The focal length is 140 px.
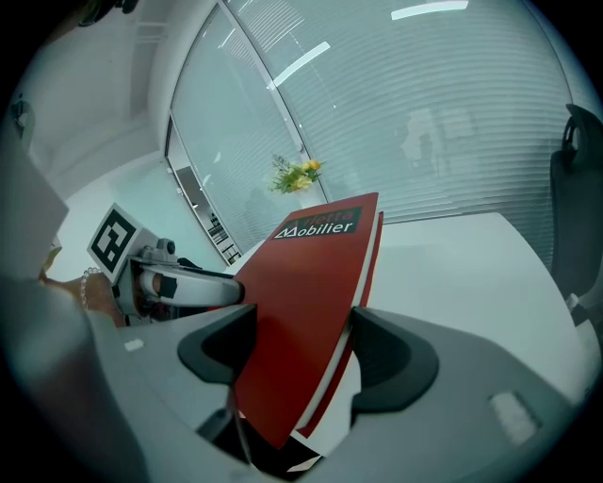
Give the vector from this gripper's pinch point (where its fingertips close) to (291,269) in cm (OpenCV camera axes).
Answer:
(-0.4, -2.5, 1.0)

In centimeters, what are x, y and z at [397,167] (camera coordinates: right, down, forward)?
(29.6, -22.0, 38.5)

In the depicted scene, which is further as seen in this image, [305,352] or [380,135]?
[380,135]

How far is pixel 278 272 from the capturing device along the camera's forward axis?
0.120 metres

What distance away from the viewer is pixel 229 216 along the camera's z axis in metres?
1.109

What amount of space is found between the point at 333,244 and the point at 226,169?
3.221 feet

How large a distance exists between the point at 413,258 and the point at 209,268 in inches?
91.82

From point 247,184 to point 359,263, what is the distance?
33.68 inches

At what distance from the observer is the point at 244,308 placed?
2.99 inches

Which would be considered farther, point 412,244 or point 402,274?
point 412,244

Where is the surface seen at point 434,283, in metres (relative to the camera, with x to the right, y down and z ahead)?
(0.260, 0.095, 0.218)

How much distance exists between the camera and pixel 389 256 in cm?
34.8

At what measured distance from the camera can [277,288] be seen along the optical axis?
0.109 m

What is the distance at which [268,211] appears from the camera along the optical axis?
32.38 inches

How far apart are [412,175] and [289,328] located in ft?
1.706

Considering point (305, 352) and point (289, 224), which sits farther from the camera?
point (289, 224)

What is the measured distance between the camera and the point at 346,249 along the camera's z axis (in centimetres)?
10.9

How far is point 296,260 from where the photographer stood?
120 millimetres

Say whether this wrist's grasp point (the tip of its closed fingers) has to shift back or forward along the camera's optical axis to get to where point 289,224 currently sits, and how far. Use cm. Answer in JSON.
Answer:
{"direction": "forward", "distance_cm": 5.6}

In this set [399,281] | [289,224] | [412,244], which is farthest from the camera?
[412,244]

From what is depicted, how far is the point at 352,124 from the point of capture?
1.253 feet

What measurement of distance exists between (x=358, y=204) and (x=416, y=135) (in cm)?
41.4

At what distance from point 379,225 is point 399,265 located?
251mm

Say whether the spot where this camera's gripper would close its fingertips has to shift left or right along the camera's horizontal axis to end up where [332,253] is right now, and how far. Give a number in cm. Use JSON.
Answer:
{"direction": "right", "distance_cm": 2.9}

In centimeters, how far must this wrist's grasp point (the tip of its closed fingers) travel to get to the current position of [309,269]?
2.9

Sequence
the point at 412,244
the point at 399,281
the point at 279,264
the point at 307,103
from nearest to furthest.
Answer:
the point at 279,264 < the point at 399,281 < the point at 412,244 < the point at 307,103

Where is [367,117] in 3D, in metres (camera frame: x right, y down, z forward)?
(0.196, -0.369, 0.345)
